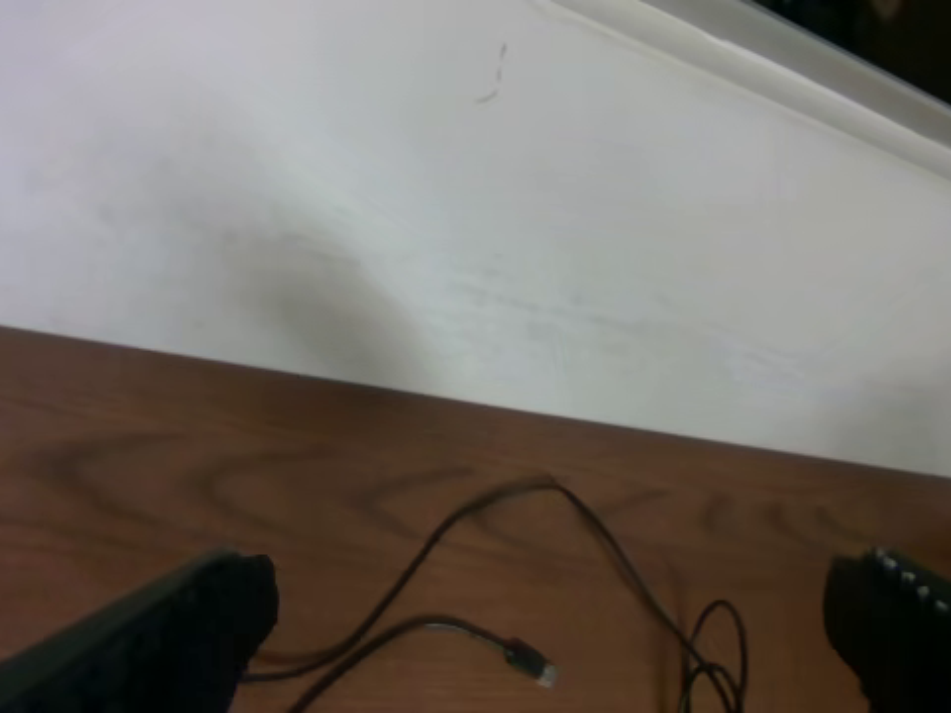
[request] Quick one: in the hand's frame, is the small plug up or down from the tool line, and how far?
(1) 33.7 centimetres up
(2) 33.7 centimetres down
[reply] 2
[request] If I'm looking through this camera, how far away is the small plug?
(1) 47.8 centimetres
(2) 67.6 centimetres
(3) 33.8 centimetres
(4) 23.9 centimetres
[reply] 1
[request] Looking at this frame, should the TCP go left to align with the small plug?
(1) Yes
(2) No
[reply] 1
